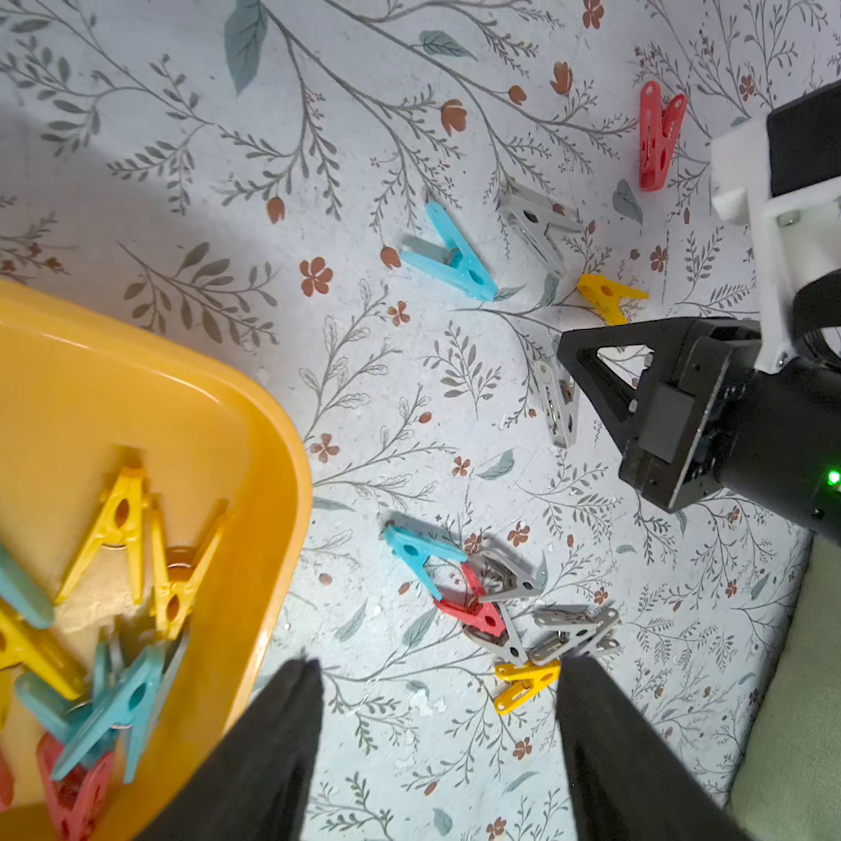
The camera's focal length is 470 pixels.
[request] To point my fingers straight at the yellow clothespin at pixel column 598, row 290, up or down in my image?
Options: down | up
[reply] up
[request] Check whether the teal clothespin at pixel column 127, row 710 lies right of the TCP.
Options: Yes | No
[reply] No
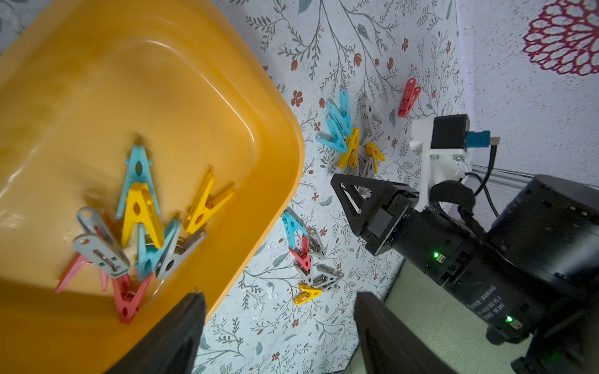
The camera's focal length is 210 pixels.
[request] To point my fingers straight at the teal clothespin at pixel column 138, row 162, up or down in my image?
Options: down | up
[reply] up
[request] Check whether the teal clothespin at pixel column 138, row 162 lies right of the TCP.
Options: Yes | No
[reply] No
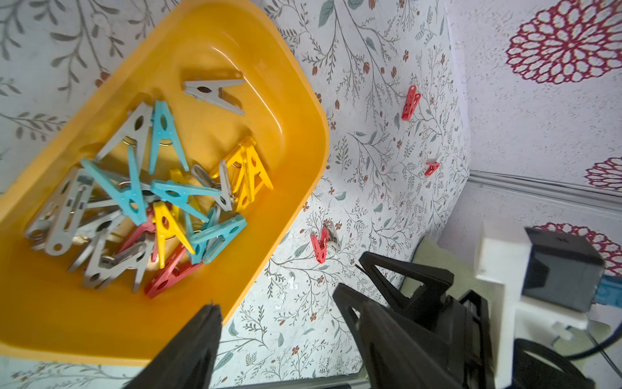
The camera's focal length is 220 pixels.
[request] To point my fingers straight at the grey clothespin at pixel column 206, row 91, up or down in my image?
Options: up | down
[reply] up
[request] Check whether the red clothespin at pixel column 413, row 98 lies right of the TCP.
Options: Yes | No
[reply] Yes
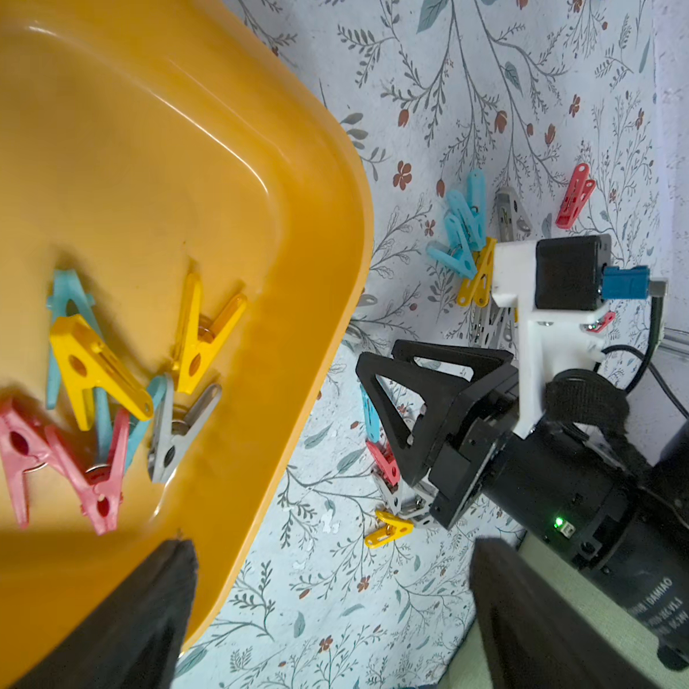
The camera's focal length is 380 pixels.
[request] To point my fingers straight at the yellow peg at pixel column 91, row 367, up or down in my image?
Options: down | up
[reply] up
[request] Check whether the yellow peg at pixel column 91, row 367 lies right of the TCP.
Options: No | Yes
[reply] No
